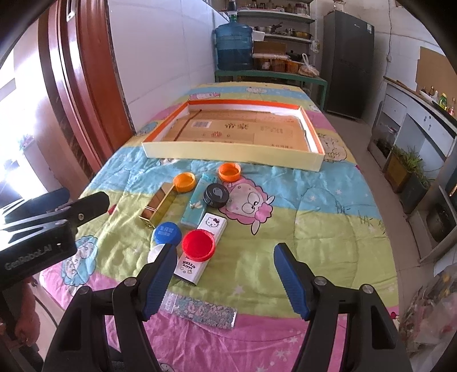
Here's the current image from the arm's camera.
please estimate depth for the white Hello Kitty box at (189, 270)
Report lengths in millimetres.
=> Its depth is about 150 mm.
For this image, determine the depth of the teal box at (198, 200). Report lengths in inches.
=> It's roughly 8.1 in from the lens.
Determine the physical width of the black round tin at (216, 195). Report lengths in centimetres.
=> It measures about 2.9 cm.
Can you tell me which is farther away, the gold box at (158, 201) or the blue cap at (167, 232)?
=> Probably the gold box.
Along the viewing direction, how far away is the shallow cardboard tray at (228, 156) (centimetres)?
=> 25.9 cm from the camera.
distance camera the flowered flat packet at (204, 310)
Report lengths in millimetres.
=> The flowered flat packet at (204, 310) sits about 119 mm away.
